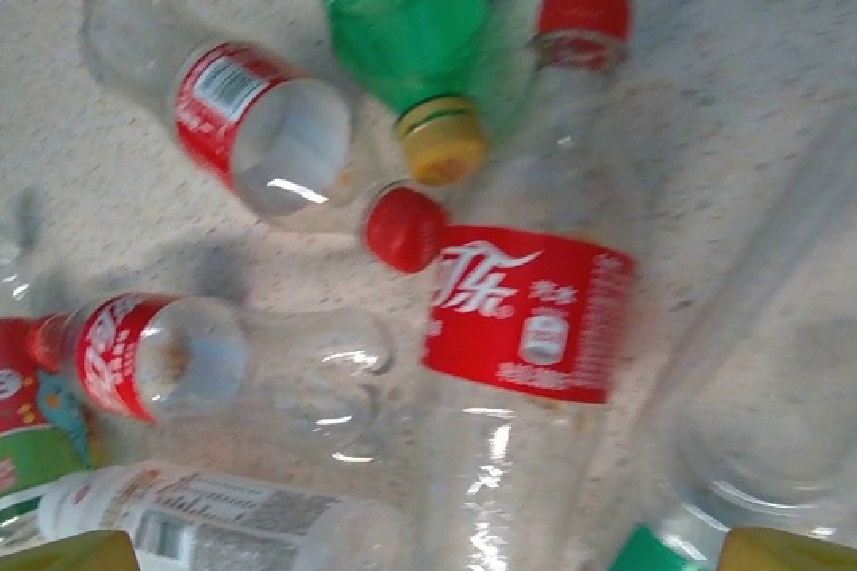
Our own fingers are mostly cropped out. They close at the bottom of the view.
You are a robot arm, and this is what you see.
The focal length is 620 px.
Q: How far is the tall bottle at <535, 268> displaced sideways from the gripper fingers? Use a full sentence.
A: The TCP must translate sideways to align with the tall bottle at <535, 268>, by 3.1 cm right.
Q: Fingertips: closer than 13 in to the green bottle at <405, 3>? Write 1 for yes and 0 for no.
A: 1
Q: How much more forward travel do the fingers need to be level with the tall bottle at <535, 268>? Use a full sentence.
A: Projected onto the approach axis, the distance from the fingertips to the tall bottle at <535, 268> comes to 9.4 cm.
